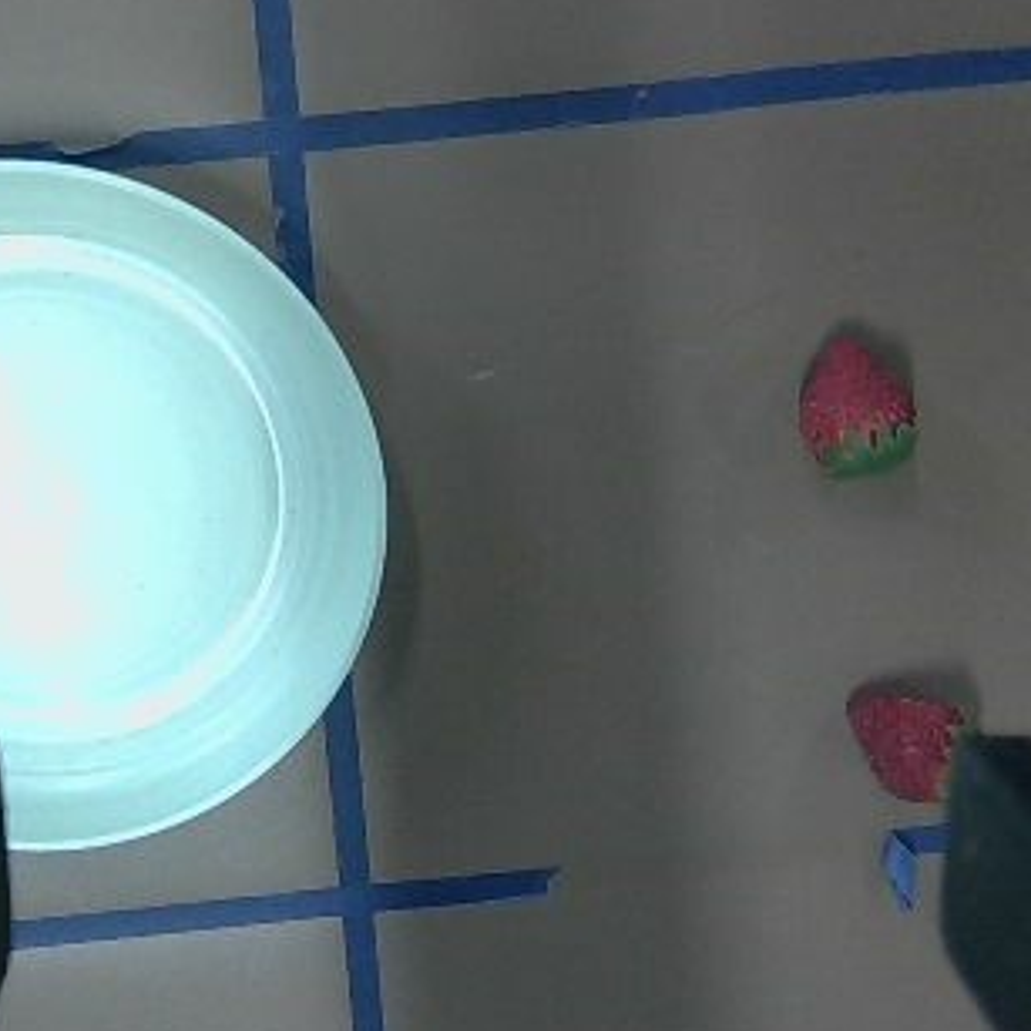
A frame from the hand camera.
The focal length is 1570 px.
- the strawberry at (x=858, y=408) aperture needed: 0.03 meters
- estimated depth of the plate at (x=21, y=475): 0.45 meters
